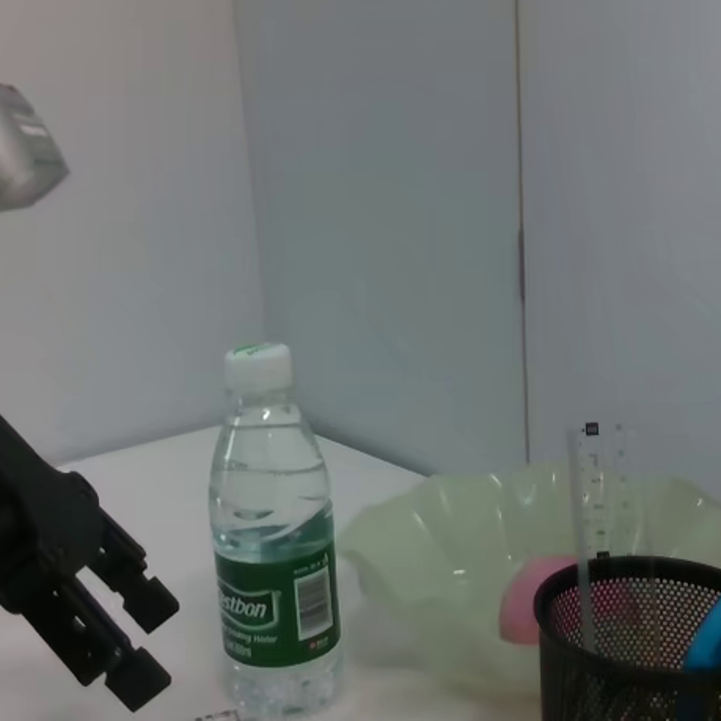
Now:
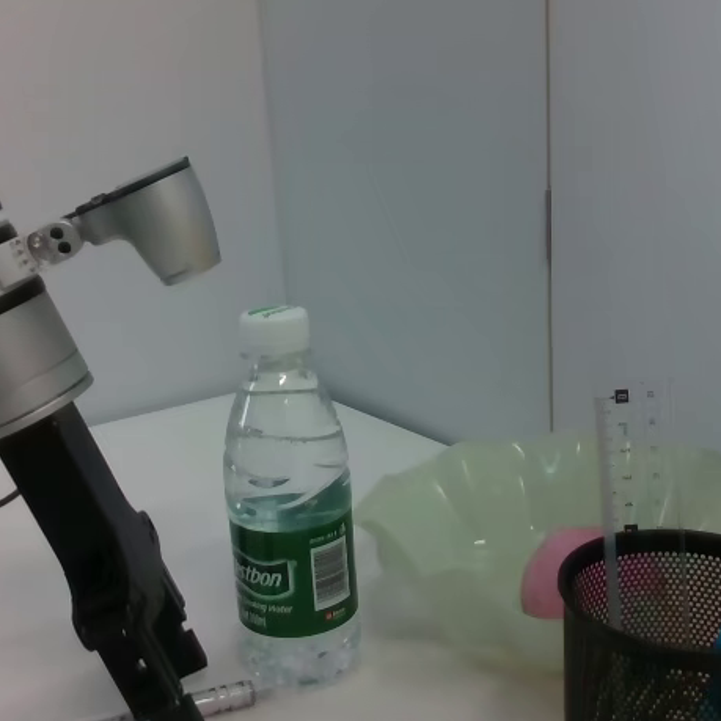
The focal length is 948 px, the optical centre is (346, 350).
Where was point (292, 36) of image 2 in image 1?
[272, 78]
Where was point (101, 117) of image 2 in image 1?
[84, 155]
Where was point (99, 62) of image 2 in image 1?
[82, 102]
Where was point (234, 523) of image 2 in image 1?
[219, 555]
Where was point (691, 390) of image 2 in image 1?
[661, 420]
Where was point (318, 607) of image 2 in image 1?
[301, 636]
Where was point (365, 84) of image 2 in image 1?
[343, 124]
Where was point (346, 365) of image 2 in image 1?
[326, 397]
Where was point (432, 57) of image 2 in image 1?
[408, 99]
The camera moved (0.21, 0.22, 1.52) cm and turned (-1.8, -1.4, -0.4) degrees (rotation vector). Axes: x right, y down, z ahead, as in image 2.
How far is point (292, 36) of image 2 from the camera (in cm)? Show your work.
Match in image 1: (272, 78)
Lens distortion: small
Corrected for the turn = (272, 78) rotated by (1.8, 1.4, 0.4) degrees = (297, 45)
Disparity in y = 45 - 36 = 9 px, too small to triangulate
Depth by eye ≈ 85.1 cm
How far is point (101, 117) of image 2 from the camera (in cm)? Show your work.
Match in image 1: (84, 155)
Lens distortion: small
Corrected for the turn = (84, 155) rotated by (1.8, 1.4, 0.4) degrees = (109, 123)
Disparity in x = 109 - 101 = 8 px, too small to triangulate
Depth by eye ≈ 83.6 cm
